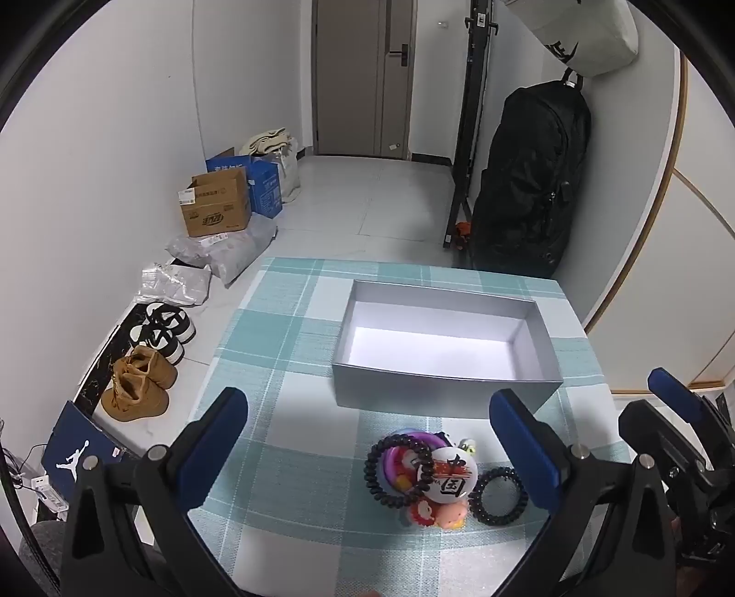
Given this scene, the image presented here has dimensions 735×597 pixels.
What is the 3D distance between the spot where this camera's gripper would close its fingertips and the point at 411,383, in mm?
70

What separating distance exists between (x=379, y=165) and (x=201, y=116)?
149.7cm

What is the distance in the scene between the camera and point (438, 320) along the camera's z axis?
0.28 meters

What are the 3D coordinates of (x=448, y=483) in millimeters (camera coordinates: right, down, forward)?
(56, 118, 163)

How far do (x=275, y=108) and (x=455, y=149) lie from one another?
1.50m

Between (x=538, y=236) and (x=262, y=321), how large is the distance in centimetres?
47.5

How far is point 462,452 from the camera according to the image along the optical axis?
176 mm

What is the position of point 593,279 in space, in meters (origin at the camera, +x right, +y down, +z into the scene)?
(0.390, -0.057, 0.370)

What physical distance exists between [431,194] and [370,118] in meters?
1.02

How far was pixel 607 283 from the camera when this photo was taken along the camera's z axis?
329mm

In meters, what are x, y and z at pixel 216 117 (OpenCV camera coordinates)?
(-0.734, -0.951, 0.982)

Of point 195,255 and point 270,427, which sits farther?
point 195,255

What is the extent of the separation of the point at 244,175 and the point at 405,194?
1.00 m

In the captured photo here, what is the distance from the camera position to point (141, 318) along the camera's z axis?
0.77 metres

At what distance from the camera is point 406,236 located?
4.120 feet

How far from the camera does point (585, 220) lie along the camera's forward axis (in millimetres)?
387

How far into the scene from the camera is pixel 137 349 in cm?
62.3

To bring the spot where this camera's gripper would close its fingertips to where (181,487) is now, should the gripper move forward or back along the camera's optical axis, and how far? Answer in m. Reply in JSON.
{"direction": "back", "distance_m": 0.080}

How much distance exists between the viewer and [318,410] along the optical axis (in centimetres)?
23.0

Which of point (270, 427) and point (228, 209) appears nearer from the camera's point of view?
point (270, 427)

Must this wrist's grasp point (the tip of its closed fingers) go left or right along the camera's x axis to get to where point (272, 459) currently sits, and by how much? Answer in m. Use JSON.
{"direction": "left", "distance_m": 0.075}

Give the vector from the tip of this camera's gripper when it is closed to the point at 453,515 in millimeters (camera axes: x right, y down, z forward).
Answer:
(59, 103, 19)

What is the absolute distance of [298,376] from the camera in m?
0.25

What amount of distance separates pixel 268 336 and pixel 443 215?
1.39 m

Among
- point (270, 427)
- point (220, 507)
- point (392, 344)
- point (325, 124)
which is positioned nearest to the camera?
point (220, 507)

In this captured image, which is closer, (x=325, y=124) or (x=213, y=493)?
(x=213, y=493)

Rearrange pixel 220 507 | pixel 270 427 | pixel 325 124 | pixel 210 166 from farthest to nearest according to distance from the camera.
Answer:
1. pixel 325 124
2. pixel 210 166
3. pixel 270 427
4. pixel 220 507
